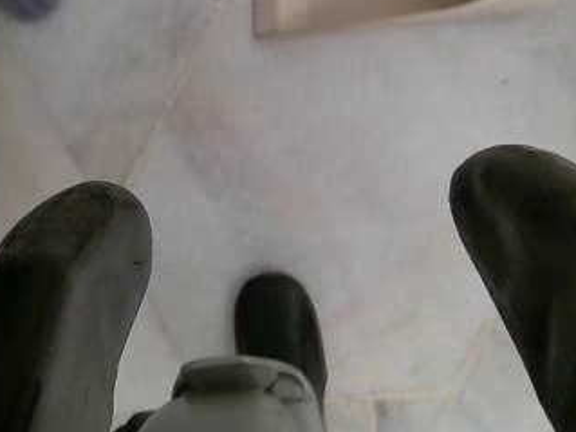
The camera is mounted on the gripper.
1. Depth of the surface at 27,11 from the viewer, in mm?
613 millimeters
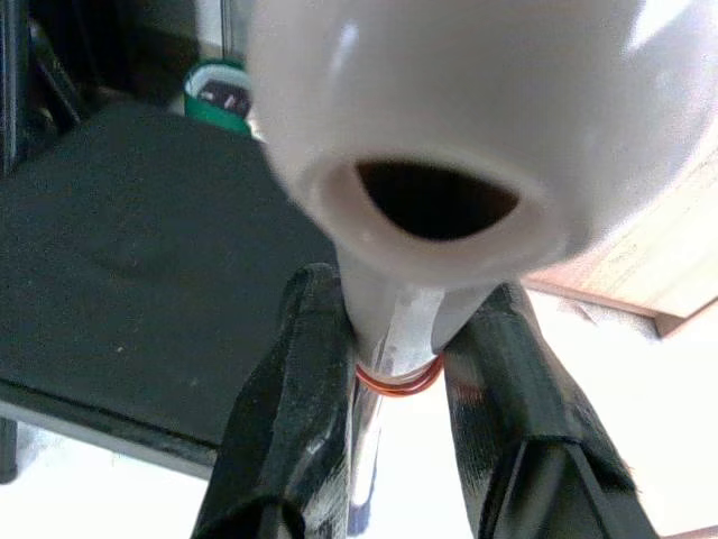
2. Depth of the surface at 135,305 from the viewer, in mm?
386 millimeters
